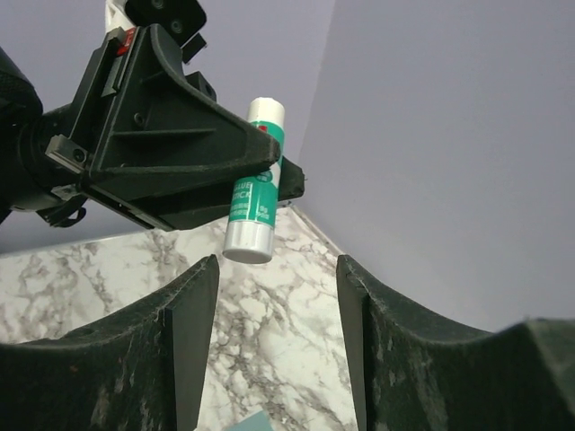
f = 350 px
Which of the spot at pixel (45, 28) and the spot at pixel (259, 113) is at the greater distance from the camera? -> spot at pixel (45, 28)
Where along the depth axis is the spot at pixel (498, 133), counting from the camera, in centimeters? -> 51.8
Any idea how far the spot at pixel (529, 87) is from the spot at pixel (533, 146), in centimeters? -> 8.1
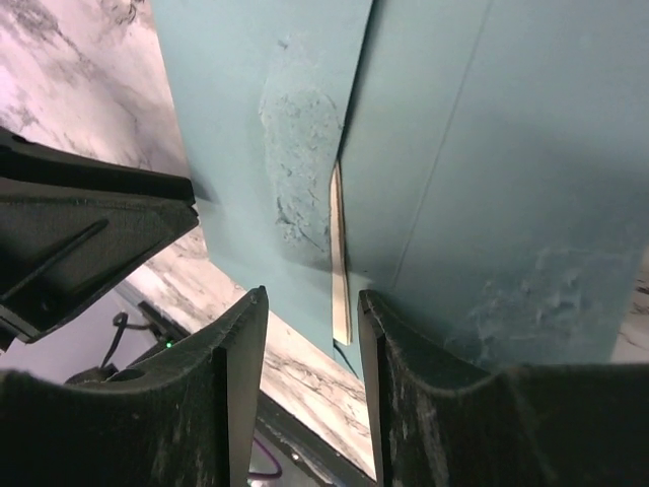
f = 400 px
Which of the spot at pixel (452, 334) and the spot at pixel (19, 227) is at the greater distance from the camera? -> spot at pixel (19, 227)
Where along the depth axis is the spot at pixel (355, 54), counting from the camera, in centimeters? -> 9.3
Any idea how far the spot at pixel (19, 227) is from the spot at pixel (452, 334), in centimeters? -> 16.5
